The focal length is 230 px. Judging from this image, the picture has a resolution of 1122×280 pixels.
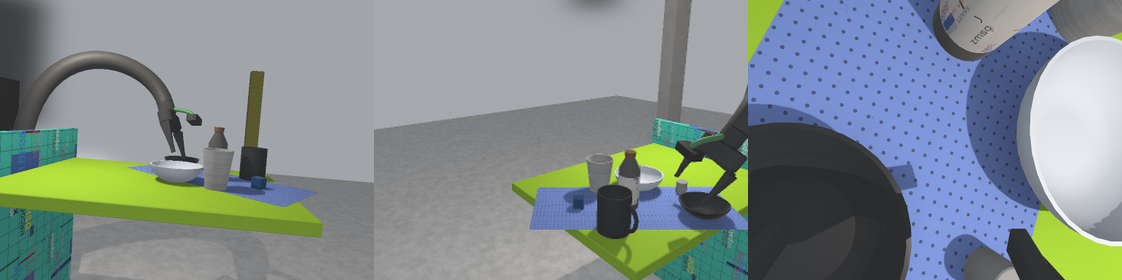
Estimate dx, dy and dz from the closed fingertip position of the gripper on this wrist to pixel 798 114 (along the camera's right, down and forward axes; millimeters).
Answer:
(-70, -64, 33)

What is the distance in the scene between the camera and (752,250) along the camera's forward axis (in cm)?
8.5

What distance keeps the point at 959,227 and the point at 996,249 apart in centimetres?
3.6

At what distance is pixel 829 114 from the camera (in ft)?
0.48

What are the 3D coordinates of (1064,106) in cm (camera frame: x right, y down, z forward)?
(11.5, -3.1, 21.6)

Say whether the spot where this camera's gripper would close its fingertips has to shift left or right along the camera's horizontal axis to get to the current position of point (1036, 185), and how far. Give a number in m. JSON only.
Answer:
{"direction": "right", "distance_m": 0.084}

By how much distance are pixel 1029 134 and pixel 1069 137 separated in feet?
0.29

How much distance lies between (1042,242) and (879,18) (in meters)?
0.22

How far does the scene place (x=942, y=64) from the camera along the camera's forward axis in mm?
180

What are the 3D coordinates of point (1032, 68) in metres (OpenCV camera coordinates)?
(0.086, -0.064, 0.213)

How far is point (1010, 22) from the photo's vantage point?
0.14 metres

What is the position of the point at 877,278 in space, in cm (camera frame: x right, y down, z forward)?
(-3.4, 8.1, 12.9)

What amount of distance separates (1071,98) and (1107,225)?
10.8cm

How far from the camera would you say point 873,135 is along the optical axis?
0.513 feet

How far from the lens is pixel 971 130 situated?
185 mm

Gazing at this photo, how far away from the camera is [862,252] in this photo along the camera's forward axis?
0.14m

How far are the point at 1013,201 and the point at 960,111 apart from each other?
86mm

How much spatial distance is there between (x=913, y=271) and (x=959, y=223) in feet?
0.15

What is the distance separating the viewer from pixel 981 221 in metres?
0.18

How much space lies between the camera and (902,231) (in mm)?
125
